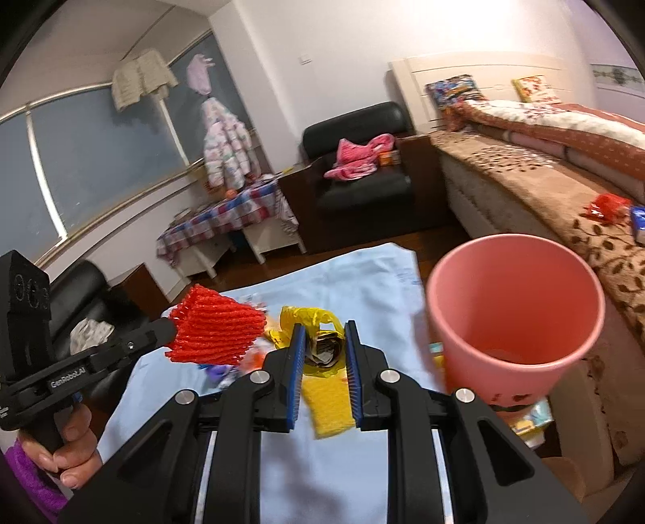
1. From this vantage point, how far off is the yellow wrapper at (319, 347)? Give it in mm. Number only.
124
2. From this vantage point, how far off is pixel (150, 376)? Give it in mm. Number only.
352
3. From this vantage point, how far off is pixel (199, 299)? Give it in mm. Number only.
161
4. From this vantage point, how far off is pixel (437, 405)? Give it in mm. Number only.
69
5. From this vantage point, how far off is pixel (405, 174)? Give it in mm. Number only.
1269
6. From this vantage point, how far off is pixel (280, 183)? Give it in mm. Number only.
1401
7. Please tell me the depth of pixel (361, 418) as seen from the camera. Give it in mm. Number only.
65
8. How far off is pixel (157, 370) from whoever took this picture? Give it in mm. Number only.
362
